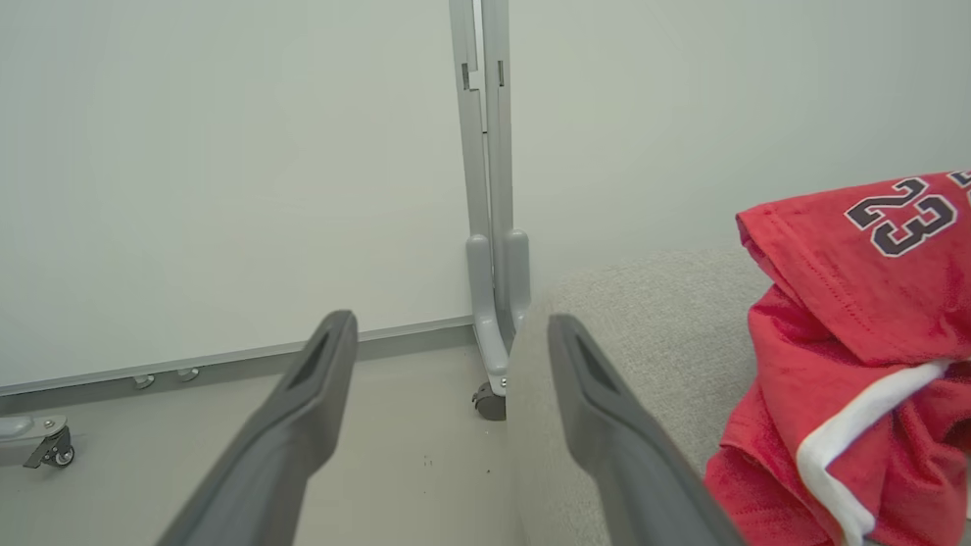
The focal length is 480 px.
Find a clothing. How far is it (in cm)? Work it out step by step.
Position in the image: (893, 346)
Edge pixels: (882, 181), (882, 544)
Apparent size = 544 - 181 = 363 px
Physical size ≈ 16.5 cm
Depth = focal length × physical size / apparent size = 480 × 16.5 / 363 = 21.8 cm
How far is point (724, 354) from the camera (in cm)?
31.1
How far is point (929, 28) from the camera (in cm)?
68.3
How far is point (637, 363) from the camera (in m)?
0.331
